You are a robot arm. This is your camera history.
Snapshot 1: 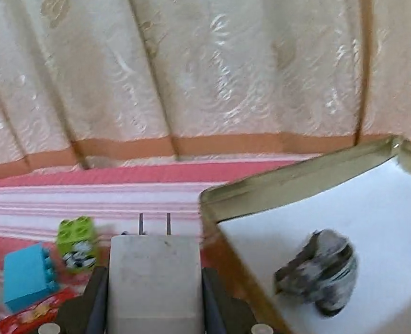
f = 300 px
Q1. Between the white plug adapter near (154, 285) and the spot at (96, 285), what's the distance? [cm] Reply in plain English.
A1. Somewhere around 2.1 centimetres.

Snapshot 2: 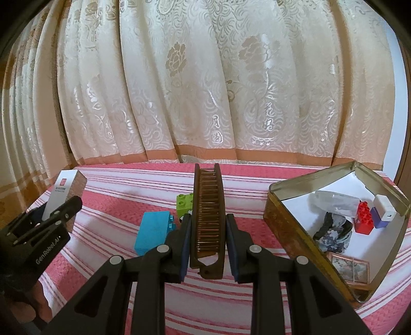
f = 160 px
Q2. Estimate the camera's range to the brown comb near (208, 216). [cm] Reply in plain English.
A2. 11.4 centimetres or so.

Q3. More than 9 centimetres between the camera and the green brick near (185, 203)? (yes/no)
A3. yes

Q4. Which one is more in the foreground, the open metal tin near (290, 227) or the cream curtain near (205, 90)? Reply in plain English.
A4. Going with the open metal tin.

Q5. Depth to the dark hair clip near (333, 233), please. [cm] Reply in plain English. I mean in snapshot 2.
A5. Looks like 12.7 centimetres.

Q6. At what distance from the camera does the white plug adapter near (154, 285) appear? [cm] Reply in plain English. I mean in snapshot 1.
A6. 9.9 centimetres, roughly.

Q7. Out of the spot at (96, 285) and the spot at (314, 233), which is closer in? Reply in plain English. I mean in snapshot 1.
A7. I'd say the spot at (96, 285).

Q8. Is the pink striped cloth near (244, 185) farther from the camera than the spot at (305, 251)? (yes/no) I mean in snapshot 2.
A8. yes

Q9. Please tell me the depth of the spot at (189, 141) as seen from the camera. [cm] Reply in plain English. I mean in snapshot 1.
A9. That's 41.5 centimetres.

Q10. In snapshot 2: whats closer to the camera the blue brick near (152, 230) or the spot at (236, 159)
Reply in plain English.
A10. the blue brick near (152, 230)

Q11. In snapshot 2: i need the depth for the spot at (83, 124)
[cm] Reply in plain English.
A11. Around 38.4 centimetres.

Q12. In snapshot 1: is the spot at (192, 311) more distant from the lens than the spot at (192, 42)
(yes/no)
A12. no

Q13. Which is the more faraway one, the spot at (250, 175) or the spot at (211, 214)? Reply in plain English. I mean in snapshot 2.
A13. The spot at (250, 175) is the more distant one.

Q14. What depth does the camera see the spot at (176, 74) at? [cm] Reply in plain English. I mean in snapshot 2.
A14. It's 30.6 centimetres away.

